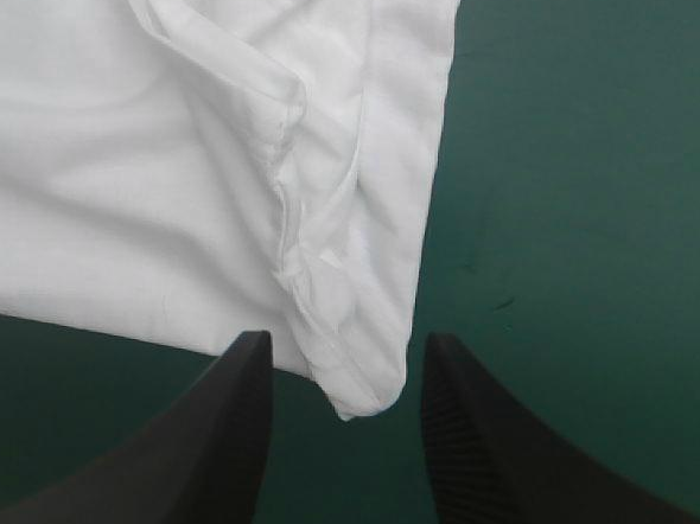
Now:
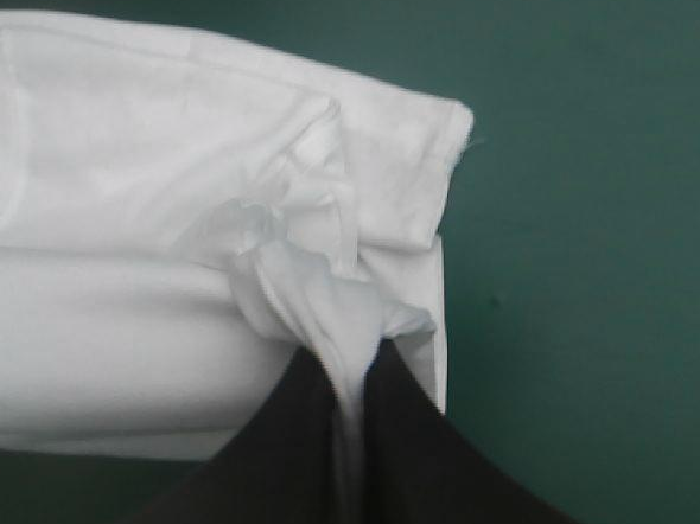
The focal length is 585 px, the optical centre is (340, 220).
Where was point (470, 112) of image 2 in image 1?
out of view
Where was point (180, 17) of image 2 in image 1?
out of view
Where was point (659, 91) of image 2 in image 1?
out of view
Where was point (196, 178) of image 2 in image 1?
out of view
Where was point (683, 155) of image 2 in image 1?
out of view
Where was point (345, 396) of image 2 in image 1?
moved
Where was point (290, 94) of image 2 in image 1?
out of view
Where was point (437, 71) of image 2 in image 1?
out of view
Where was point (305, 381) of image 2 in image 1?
on the gripper
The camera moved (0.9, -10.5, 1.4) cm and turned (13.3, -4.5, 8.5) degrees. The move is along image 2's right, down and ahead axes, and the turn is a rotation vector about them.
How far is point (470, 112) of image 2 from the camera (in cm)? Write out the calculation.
Same point in image 1: out of view, so can't triangulate
Estimated depth ≈ 23.0 cm
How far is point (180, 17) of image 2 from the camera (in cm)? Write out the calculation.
Same point in image 1: out of view, so can't triangulate
Estimated depth ≈ 25.0 cm
